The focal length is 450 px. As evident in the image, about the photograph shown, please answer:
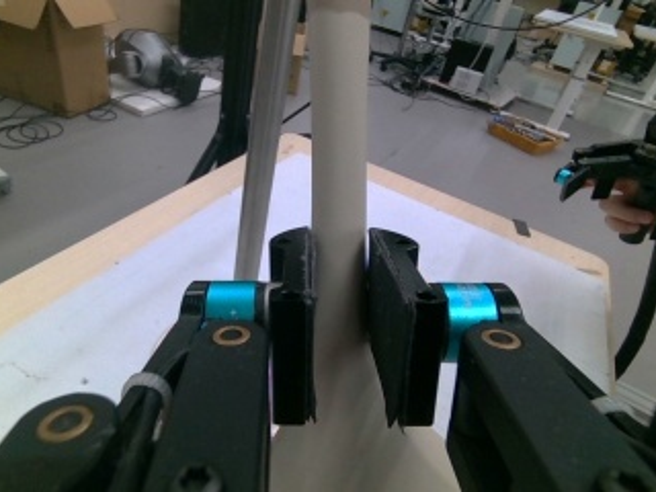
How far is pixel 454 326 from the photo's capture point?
3.02 inches

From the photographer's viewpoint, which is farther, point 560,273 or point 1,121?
point 1,121

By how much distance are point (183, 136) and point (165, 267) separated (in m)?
1.787

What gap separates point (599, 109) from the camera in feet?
13.717

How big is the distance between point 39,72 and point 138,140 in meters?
0.543

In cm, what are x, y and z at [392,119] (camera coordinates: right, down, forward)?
(41.8, -82.5, 294.5)

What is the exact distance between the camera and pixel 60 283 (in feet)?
1.391

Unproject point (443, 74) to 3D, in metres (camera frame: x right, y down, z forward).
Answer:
(0.935, -1.391, 3.675)

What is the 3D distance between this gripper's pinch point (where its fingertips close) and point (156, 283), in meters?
0.385

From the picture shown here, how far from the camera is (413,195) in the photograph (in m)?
0.759

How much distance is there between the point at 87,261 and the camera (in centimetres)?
45.8

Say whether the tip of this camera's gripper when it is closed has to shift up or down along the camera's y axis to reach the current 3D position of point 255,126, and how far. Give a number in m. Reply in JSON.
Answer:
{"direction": "up", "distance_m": 0.077}

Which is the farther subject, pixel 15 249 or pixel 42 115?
pixel 42 115

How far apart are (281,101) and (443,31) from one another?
13.437ft

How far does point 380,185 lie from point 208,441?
2.311 feet

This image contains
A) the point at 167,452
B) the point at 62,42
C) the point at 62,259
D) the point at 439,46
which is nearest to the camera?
the point at 167,452

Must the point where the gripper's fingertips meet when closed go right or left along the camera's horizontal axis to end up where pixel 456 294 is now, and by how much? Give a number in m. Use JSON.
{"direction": "right", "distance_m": 0.020}

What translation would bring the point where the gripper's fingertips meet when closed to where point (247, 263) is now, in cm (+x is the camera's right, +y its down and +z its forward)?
(-5.9, 0.5, 19.9)

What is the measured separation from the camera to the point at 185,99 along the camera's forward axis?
2366mm

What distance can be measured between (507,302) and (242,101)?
156.3 centimetres

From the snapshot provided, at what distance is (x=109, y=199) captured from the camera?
1574 millimetres

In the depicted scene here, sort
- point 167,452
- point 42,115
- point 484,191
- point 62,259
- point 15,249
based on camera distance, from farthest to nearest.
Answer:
point 484,191 > point 42,115 > point 15,249 > point 62,259 > point 167,452

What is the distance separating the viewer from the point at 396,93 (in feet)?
11.391

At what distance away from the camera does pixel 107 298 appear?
0.423 metres

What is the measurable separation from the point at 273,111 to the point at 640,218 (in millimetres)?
424

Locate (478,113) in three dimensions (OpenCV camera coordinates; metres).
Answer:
(1.146, -1.013, 3.481)
